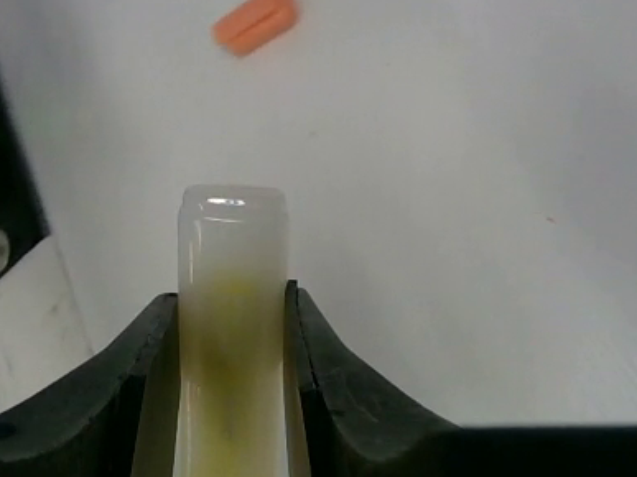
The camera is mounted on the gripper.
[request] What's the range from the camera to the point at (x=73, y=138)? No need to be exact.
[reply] 418 mm.
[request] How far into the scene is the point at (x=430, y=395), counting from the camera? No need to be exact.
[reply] 282 mm.
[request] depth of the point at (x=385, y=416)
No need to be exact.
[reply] 79 mm.
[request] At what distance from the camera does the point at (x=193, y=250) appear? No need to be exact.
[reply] 138 mm.
